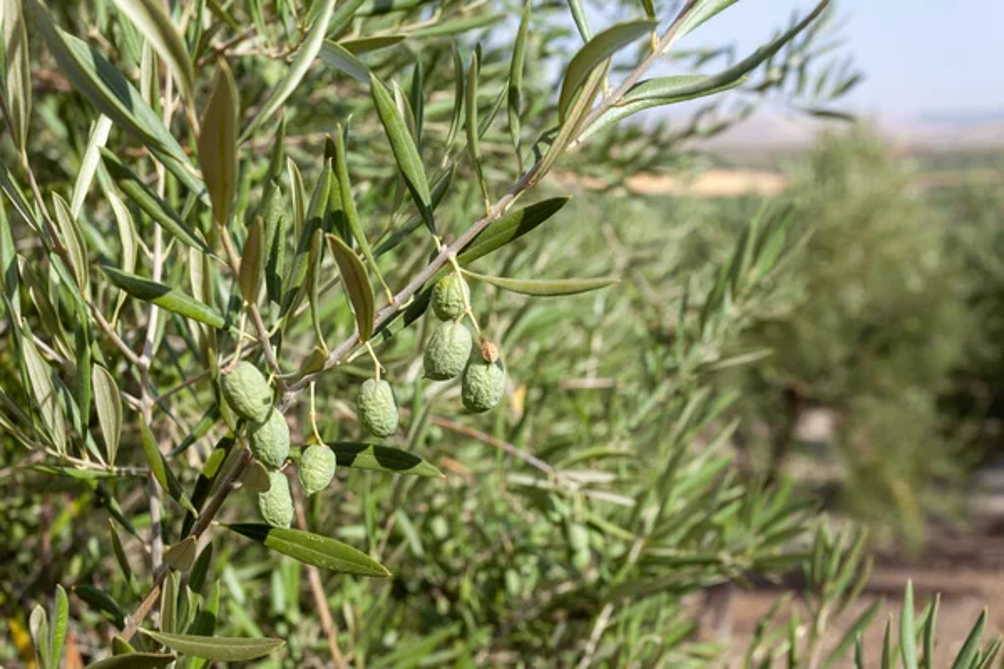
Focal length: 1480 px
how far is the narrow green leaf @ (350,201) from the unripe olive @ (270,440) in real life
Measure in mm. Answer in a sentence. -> distance from the unripe olive @ (270,440) to the narrow green leaf @ (350,201) is roughly 94 millimetres
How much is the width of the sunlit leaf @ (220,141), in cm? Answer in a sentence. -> The estimated width of the sunlit leaf @ (220,141) is 1.2 centimetres.
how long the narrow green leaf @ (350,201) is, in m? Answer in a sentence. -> Measured end to end, the narrow green leaf @ (350,201) is approximately 0.061 metres.
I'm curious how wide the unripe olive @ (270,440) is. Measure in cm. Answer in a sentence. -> The real width of the unripe olive @ (270,440) is roughly 1.5 centimetres.
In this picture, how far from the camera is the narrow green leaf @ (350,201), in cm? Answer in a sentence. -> The estimated depth of the narrow green leaf @ (350,201) from the camera is 55.1 centimetres.
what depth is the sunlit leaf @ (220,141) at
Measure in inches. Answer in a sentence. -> The estimated depth of the sunlit leaf @ (220,141) from the camera is 18.5 inches.
